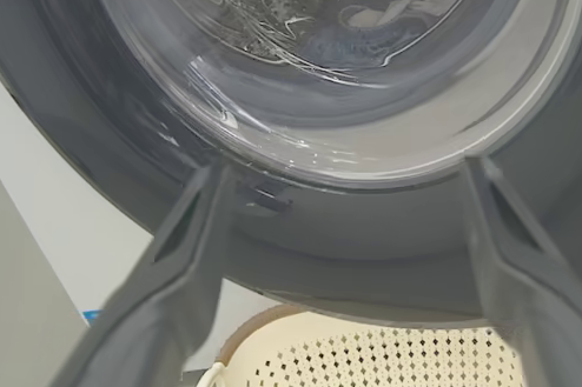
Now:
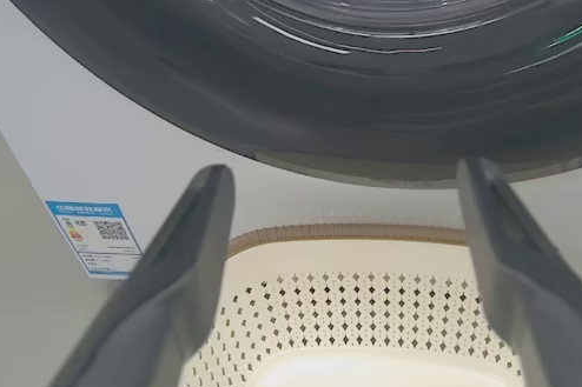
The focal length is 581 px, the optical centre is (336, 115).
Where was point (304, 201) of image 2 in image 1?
hidden
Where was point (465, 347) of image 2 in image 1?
[459, 384]
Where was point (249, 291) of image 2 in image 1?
[268, 364]
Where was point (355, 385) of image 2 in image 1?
out of view
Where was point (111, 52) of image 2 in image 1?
[139, 172]
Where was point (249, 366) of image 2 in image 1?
out of view
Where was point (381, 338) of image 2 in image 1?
out of view
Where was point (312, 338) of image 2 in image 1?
out of view
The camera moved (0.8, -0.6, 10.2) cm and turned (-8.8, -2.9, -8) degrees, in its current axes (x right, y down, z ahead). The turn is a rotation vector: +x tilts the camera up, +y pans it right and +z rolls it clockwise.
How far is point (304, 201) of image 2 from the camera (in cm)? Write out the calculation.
Match in image 1: hidden, so can't triangulate
Depth ≈ 45.6 cm
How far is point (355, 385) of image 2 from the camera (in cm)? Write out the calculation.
Match in image 1: out of view, so can't triangulate
Depth ≈ 49.2 cm
